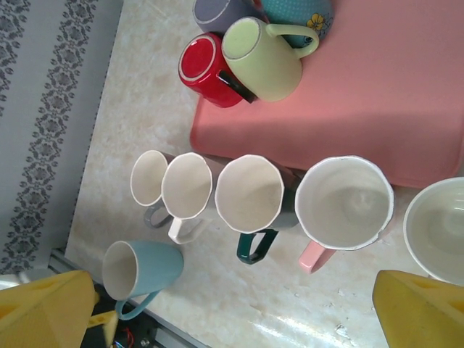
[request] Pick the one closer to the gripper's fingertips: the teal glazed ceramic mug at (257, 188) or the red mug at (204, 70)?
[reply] the teal glazed ceramic mug
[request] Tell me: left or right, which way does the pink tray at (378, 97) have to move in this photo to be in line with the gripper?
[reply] left
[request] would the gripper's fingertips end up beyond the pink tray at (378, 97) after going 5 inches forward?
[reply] no
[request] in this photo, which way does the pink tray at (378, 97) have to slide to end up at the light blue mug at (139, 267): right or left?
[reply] left
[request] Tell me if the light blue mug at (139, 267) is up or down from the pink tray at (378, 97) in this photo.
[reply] down
